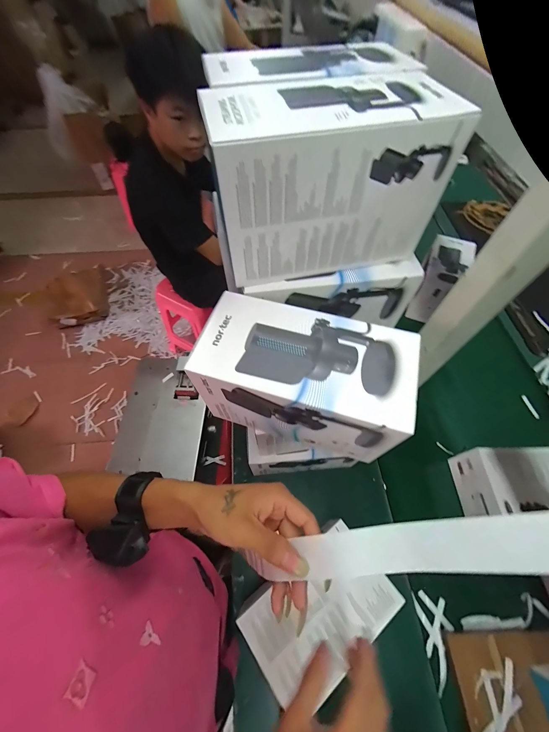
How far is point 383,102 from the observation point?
0.808 ft

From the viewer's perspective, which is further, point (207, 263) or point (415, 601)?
point (207, 263)

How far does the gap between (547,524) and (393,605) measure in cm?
39.5

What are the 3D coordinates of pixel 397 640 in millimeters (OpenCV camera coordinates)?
(237, 526, 532)

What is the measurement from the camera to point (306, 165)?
240 mm

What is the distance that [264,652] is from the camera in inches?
16.59

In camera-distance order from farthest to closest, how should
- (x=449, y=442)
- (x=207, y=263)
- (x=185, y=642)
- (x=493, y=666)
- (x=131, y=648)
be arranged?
(x=207, y=263) > (x=449, y=442) > (x=493, y=666) > (x=185, y=642) > (x=131, y=648)

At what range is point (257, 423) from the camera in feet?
1.23

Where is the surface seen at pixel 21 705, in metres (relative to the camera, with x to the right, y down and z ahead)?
(-0.145, 0.195, 0.159)

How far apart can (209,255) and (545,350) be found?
1.12 m

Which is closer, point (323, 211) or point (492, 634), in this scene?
point (323, 211)

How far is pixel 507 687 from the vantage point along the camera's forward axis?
0.46 meters

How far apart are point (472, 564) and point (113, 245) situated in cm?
285.9

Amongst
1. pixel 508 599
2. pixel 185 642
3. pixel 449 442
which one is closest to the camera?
pixel 185 642

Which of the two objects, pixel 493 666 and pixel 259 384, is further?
pixel 493 666

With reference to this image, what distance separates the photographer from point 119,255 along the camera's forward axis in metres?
2.08

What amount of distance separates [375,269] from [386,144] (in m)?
0.14

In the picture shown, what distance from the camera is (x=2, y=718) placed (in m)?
0.15

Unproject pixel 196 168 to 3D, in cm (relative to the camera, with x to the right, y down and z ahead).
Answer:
(-26.8, -67.8, 95.2)

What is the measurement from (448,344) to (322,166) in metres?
0.24

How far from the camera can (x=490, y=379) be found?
796 millimetres

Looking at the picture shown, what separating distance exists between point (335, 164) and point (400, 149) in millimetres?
59

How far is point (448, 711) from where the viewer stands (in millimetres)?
455
